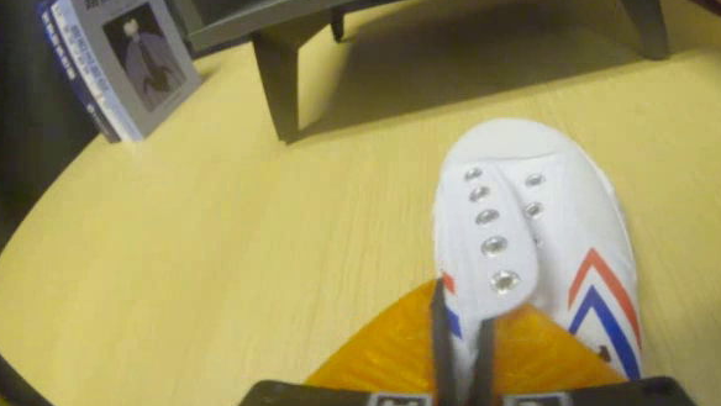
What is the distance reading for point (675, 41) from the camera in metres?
0.270

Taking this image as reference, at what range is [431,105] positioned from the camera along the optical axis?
33.4 centimetres

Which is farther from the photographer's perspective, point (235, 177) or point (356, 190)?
point (235, 177)

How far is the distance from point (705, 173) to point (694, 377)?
0.142 metres

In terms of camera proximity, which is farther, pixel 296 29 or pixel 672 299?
pixel 296 29

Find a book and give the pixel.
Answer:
(121, 49)

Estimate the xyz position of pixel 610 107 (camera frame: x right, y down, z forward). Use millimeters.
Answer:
(181, -75, 246)

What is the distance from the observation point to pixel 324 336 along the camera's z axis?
0.707 ft

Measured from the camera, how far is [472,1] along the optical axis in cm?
50.7

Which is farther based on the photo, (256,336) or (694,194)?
(256,336)

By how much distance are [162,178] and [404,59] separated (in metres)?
0.314

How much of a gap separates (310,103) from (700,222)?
0.368m

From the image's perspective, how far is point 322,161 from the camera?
0.331 metres

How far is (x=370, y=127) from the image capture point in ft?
1.121

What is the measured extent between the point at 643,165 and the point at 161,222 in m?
0.396

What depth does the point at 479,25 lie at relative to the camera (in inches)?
16.93

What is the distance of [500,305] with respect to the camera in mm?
127

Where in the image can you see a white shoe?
(531,231)

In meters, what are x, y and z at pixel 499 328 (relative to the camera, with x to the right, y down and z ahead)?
(0.041, 0.048, 0.119)
